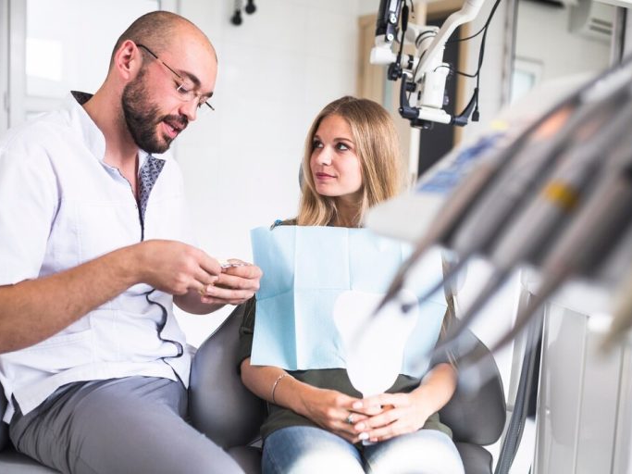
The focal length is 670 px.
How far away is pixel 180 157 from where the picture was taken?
367 centimetres

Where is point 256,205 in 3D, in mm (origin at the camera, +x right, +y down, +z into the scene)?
(-357, -187, 4030)

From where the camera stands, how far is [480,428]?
143cm

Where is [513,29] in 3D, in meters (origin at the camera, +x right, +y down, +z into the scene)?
(0.97, -1.02, 3.31)

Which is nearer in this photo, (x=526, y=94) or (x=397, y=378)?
(x=526, y=94)

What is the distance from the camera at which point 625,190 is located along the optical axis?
0.33m

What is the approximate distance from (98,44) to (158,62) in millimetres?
2117

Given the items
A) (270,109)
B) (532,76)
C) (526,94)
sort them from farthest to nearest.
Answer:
(270,109) > (532,76) > (526,94)

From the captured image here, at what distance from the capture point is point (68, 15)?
129 inches

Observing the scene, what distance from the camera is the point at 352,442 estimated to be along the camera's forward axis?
136 cm

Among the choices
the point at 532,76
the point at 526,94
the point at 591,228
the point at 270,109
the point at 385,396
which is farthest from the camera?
the point at 270,109

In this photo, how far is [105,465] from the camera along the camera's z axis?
114 cm

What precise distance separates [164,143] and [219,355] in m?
0.49

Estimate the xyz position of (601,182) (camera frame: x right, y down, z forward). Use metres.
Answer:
(0.14, -0.03, 0.34)

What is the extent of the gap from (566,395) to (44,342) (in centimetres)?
97

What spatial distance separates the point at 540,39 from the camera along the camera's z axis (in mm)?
3167

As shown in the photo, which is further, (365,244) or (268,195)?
(268,195)

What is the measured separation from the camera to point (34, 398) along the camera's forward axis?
127 cm

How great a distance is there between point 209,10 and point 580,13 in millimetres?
1914

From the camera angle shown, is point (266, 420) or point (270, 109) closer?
point (266, 420)

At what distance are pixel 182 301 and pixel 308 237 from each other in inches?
13.9

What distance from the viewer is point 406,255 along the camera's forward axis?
1549 mm

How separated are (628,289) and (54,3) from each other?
135 inches
